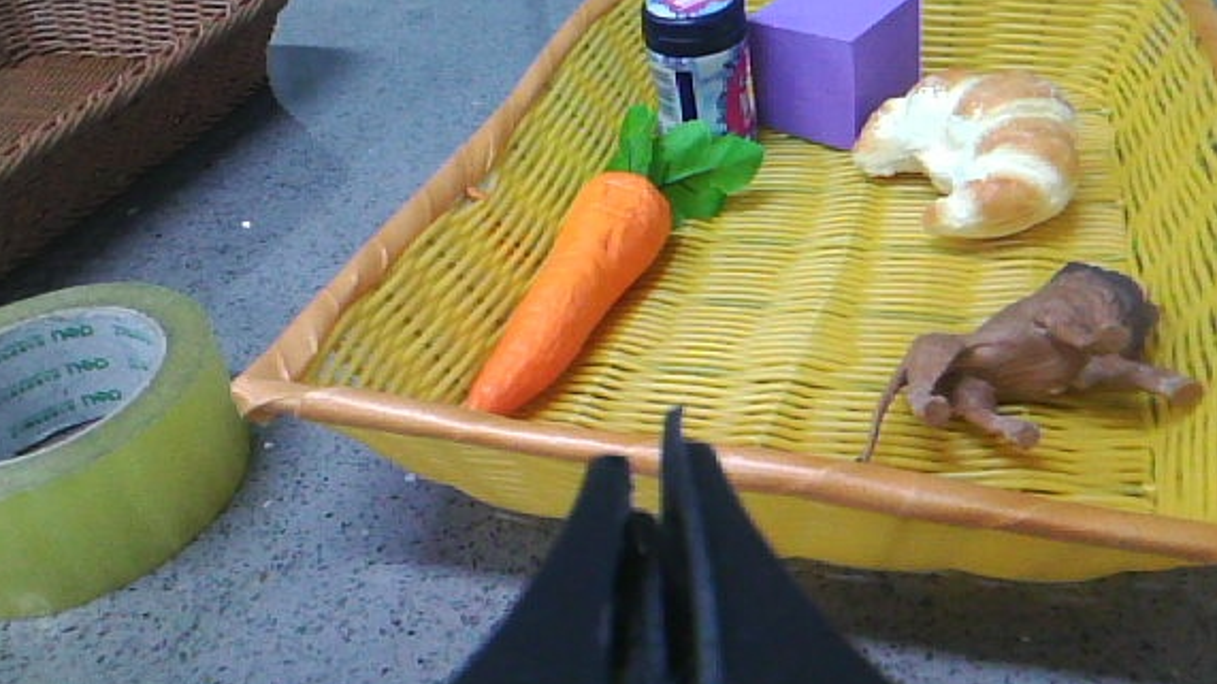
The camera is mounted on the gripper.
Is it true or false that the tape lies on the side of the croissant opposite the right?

true

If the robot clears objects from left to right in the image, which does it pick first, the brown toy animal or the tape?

the tape

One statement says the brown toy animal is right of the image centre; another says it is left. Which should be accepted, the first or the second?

the first

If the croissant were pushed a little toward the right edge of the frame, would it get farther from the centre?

yes

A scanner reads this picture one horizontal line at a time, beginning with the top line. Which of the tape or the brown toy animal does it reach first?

the brown toy animal

